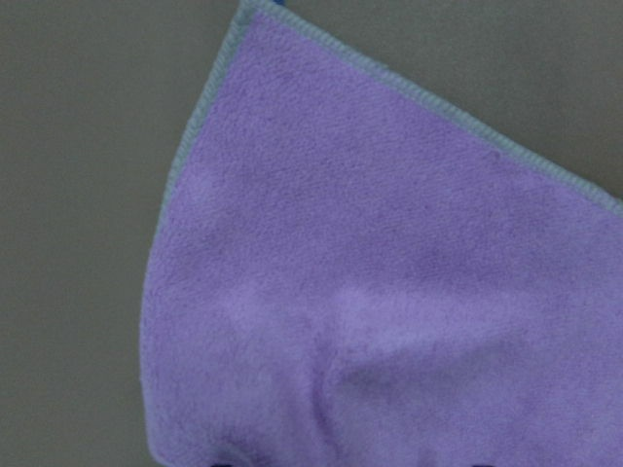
need distance the surface at (437, 299) to the surface at (309, 311)
Answer: approx. 5.2 centimetres
Tell me the distance from the camera to the surface at (309, 311).
Answer: approx. 17.8 centimetres
Give me the range from the camera to the surface at (434, 312).
Answer: approx. 18.0 centimetres
If I'm looking through this camera, how far away is the surface at (578, 31)?
Answer: approx. 16.5 centimetres
Give the depth of the surface at (437, 299) relative to the camera.
Answer: approx. 18.1 centimetres
How far off is the surface at (578, 31) from the surface at (181, 290)?
Answer: approx. 17.9 centimetres
From this vantage point, how far off is the surface at (181, 290)?
Answer: approx. 17.7 centimetres
